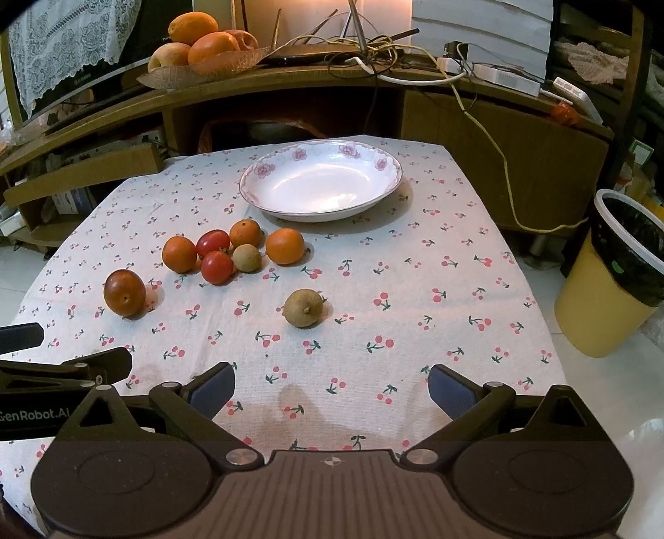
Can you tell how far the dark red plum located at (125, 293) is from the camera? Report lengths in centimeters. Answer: 21.5 cm
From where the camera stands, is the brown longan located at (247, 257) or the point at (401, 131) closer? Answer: The brown longan located at (247, 257)
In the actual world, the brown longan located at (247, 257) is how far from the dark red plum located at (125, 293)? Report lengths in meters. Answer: 0.114 m
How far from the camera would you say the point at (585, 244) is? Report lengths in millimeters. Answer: 446 mm
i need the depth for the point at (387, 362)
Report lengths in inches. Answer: 7.9 in
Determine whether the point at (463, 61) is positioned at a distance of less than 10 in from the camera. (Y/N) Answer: N
